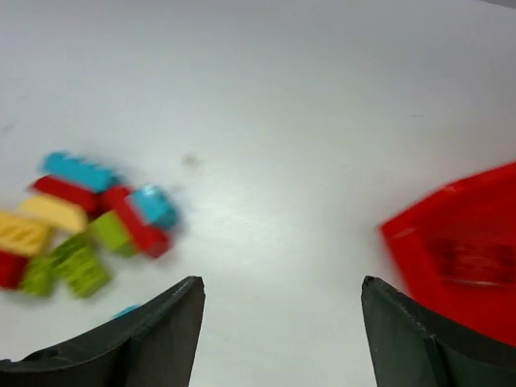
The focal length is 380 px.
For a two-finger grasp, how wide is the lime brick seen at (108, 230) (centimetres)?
2.1 centimetres.
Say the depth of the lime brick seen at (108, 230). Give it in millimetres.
306 millimetres.
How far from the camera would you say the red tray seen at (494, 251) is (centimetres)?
30.9 centimetres.
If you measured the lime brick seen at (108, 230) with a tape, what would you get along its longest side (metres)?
0.036 metres.
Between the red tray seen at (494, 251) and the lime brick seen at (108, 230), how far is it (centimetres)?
31.3 centimetres.
